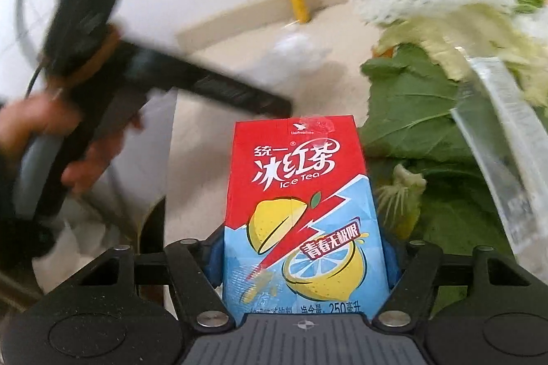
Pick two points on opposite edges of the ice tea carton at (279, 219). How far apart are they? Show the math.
Real size ≈ 5.9 cm
Edge pixels: (225, 221), (375, 216)
Apparent size = √((375 − 225)² + (221 − 216)²) = 150 px
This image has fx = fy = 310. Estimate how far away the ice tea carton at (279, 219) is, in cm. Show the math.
Depth = focal length × real size ÷ apparent size = 310 × 5.9 ÷ 150 = 12.2 cm
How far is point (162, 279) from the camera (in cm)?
8.2
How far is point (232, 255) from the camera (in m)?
0.109
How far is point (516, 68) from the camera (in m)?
0.164
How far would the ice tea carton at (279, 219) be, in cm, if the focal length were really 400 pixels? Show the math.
Depth = focal length × real size ÷ apparent size = 400 × 5.9 ÷ 150 = 15.7 cm
